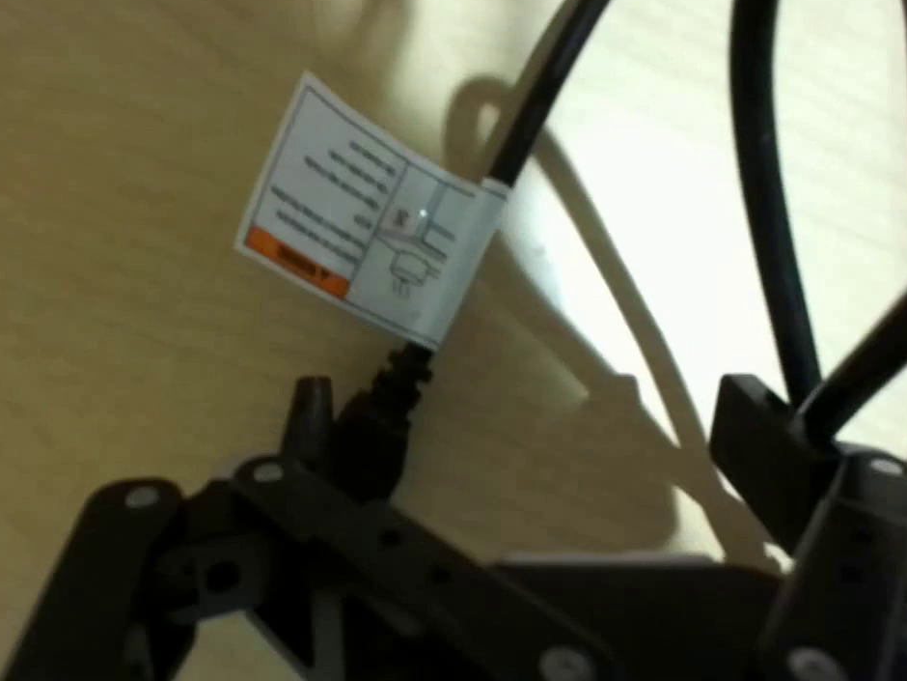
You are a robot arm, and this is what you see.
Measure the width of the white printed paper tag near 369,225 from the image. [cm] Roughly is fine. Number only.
6
